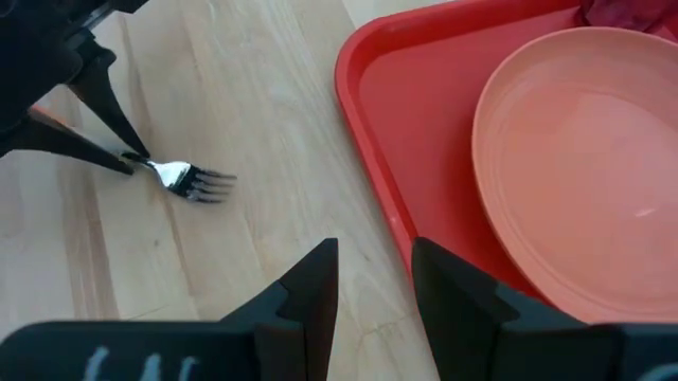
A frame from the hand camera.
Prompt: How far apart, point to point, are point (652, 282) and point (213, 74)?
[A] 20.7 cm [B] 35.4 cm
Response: [B] 35.4 cm

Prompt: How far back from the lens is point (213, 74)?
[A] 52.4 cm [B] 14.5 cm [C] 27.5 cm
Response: [C] 27.5 cm

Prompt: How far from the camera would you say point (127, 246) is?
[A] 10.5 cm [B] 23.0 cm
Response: [B] 23.0 cm

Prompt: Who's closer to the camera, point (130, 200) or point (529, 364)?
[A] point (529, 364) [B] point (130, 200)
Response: [A] point (529, 364)

